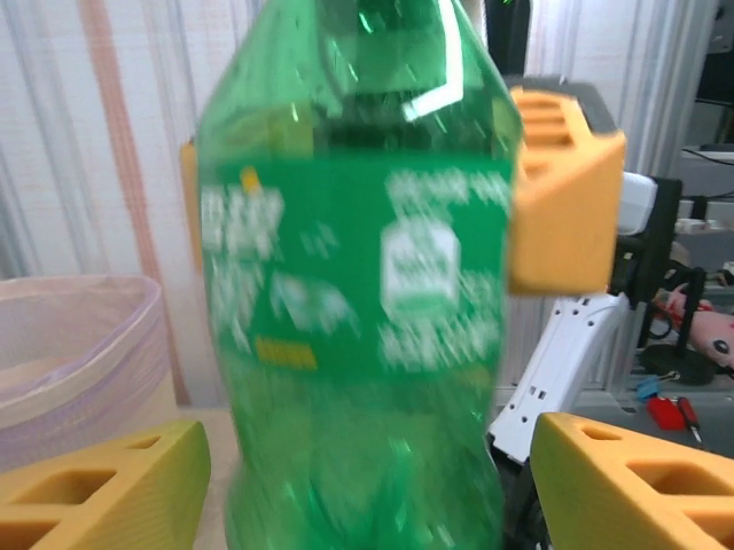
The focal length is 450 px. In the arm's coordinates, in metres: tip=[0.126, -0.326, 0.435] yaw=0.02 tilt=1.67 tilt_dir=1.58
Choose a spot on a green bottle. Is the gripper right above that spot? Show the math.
Green bottle: at (358, 138)
Going straight down, the gripper lands at: (366, 435)
Gap right in the image ≈ 0.002 m
Gap up in the image ≈ -0.009 m, ignoring height (the point only appears above the landing spot because of the viewpoint)
Image right, in the arm's axes = (cos(yaw), sin(yaw)) = (cos(0.02), sin(0.02)) = (1.000, 0.020)
Image up, in the arm's axes = (-sin(yaw), cos(yaw)) = (-0.020, 1.000)
Move = gap right × image right + gap up × image up = 0.002 × (1.000, 0.020) + (-0.009) × (-0.020, 1.000) = (0.002, -0.009) m
New position = tip + move = (0.126, -0.326) + (0.002, -0.009) = (0.128, -0.335) m
Length of the move = √(0.002² + (-0.009)²) = 0.009 m
Lined up (within 0.02 m)? 0.009 < 0.02, so yes
